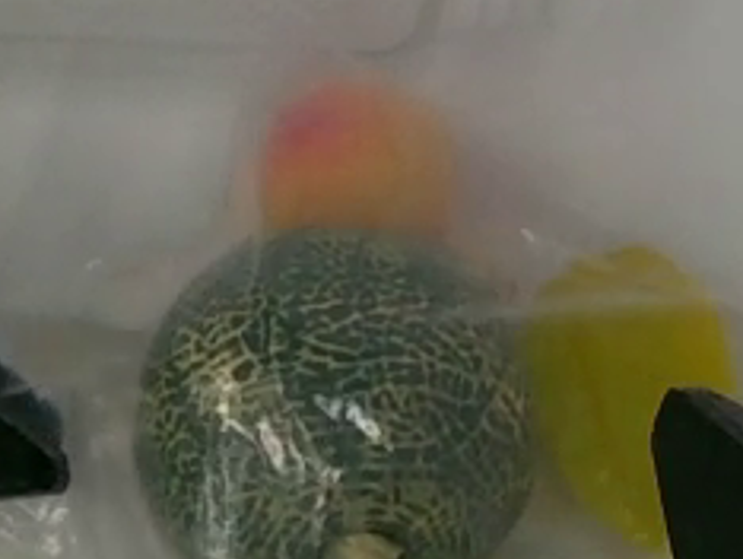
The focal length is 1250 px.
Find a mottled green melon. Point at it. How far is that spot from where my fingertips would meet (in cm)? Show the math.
Where the fingertips would meet: at (286, 408), depth ≈ 14.9 cm
Mottled green melon: at (334, 389), depth ≈ 32.9 cm
Ahead = object depth - fingertip depth = 32.9 - 14.9 = 18.0 cm
Right of the fingertips ≈ 0.8 cm
Down from the fingertips ≈ 1.9 cm
Total distance = √(ahead² + right² + down²) = √(18.0² + 0.8² + 1.9²) = 18.1 cm
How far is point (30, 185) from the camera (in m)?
0.525
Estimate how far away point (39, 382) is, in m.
0.482
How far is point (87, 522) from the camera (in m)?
0.453
